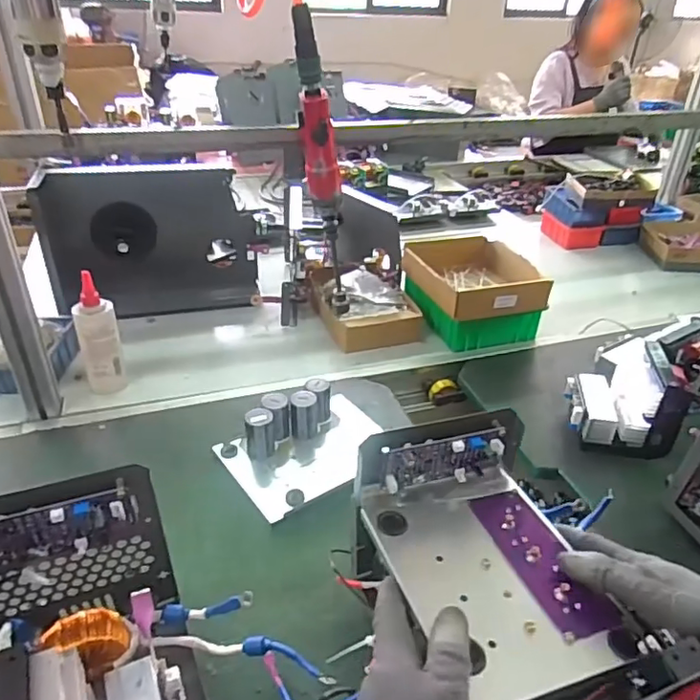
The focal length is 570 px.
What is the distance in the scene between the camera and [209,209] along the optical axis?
1054mm

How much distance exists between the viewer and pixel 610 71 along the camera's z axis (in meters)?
1.92

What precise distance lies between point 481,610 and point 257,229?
2.741ft

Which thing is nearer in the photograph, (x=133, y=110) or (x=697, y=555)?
(x=697, y=555)

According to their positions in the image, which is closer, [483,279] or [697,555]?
[697,555]

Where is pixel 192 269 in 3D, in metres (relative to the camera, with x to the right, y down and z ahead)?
(-0.287, -0.148, 1.041)

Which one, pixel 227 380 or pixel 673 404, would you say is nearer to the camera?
pixel 673 404

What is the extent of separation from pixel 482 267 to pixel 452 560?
27.34 inches

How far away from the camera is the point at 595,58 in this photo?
198.7 centimetres

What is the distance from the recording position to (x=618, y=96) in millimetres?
1904

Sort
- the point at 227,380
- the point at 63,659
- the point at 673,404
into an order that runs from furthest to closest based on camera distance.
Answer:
the point at 227,380 > the point at 673,404 > the point at 63,659

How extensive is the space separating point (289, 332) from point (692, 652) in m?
0.75

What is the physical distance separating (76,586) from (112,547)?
0.152ft

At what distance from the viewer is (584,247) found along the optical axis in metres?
1.31

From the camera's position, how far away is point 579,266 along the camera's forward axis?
1.34 meters

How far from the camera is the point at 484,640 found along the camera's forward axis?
15.00 inches

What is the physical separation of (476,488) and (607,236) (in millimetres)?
995

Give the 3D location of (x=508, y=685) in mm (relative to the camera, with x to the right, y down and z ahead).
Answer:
(98, 208, 353)

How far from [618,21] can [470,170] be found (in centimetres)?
69.4

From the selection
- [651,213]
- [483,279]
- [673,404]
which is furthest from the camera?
[651,213]

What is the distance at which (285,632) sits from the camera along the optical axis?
1.732 ft

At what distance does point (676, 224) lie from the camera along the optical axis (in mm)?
1330

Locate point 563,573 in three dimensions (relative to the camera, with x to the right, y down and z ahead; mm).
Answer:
(160, 168, 428)
